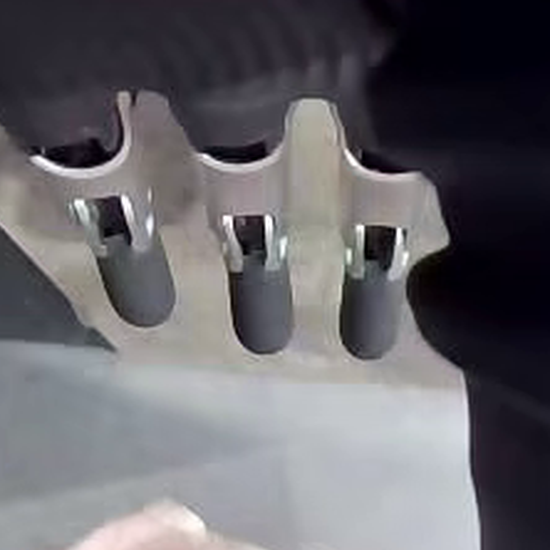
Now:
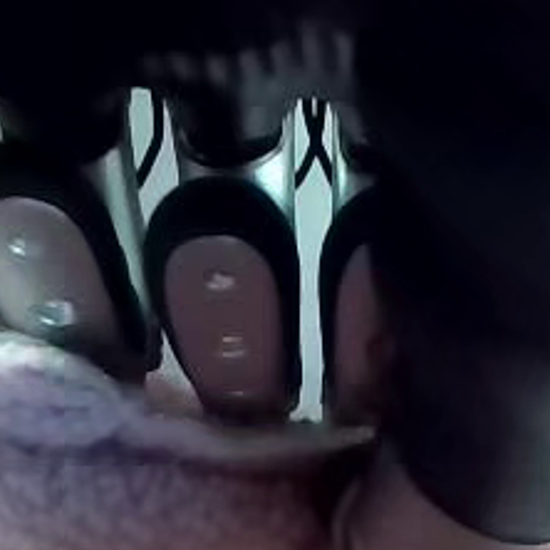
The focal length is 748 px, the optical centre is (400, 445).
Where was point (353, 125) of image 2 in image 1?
on the gripper
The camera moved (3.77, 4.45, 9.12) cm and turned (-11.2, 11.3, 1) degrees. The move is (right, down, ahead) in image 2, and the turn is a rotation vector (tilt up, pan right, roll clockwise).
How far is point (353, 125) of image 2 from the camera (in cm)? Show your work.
Same point in image 1: it moves with the camera, so can't triangulate
Depth ~ 7.1 cm
